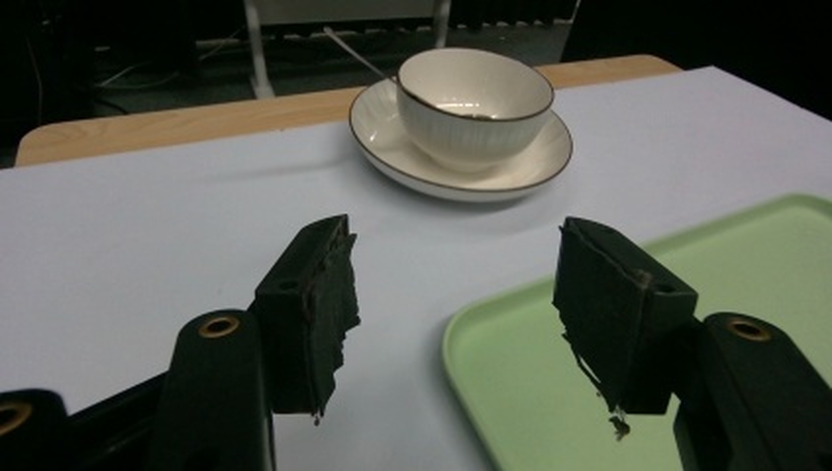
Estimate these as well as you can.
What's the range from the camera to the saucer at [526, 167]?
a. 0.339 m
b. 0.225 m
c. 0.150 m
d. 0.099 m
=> a. 0.339 m
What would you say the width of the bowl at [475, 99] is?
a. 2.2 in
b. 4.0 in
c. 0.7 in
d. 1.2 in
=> b. 4.0 in
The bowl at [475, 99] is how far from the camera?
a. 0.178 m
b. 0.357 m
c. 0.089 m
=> b. 0.357 m
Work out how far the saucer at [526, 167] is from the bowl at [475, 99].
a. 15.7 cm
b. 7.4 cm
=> b. 7.4 cm
